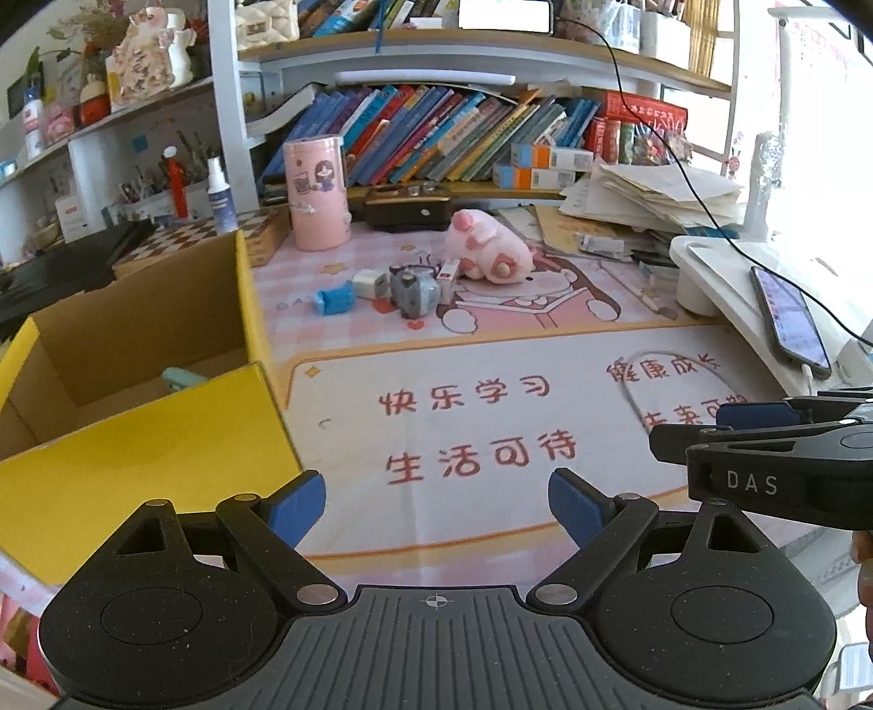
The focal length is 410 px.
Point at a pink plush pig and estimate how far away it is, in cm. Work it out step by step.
Position in the image: (489, 254)
Opposite edges: (449, 226), (523, 279)
Span in pixels = √((523 − 449)² + (279 − 226)²) = 91 px
Physical span ≈ 10.1 cm
Distance = focal length × physical span / span in pixels = 410 × 10.1 / 91 = 45.5 cm
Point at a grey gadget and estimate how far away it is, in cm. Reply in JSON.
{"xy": [416, 293], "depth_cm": 37.9}
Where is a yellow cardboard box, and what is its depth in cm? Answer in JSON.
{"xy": [153, 454], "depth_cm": 15.6}
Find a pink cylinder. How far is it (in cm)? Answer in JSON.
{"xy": [318, 194], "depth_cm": 49.1}
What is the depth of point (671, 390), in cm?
31.8
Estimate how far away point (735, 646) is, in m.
0.038
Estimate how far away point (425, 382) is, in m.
0.329
